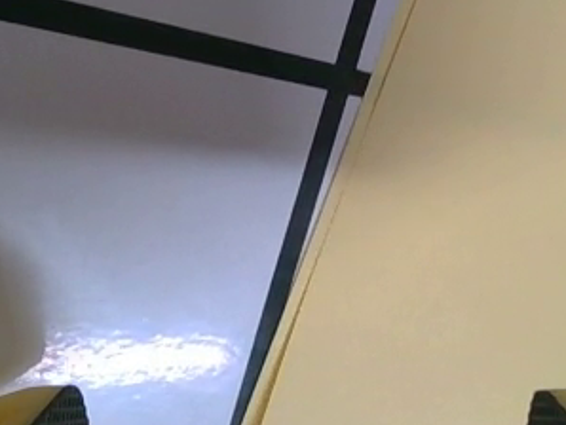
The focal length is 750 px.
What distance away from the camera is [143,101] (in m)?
0.097

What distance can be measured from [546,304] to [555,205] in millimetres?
23

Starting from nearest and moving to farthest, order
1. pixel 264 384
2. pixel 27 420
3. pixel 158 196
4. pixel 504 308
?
pixel 27 420 → pixel 158 196 → pixel 264 384 → pixel 504 308

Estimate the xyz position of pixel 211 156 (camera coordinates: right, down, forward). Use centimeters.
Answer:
(-1.0, -0.8, 10.5)

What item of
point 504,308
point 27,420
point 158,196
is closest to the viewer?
point 27,420

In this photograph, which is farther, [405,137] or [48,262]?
[405,137]

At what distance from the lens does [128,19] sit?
9.2 cm

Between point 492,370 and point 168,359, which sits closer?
point 168,359

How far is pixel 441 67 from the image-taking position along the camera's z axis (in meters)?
0.120

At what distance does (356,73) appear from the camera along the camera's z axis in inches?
4.42

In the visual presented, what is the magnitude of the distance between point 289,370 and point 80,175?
0.052 meters

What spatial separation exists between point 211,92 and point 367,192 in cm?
3.4

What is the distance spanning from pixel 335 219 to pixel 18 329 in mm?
50

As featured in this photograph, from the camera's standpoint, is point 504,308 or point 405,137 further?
point 504,308

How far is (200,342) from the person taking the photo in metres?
0.117

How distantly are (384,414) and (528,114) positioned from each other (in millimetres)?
62

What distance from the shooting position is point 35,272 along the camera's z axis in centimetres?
9.9

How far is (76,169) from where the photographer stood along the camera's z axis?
96mm

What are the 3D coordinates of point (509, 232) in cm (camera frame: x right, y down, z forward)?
(4.4, 0.4, 14.5)

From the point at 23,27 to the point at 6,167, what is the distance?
0.057 feet

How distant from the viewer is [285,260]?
0.119 metres

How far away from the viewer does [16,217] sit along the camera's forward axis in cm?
9.5

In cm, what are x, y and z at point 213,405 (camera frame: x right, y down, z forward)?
(-1.1, 3.1, 12.3)
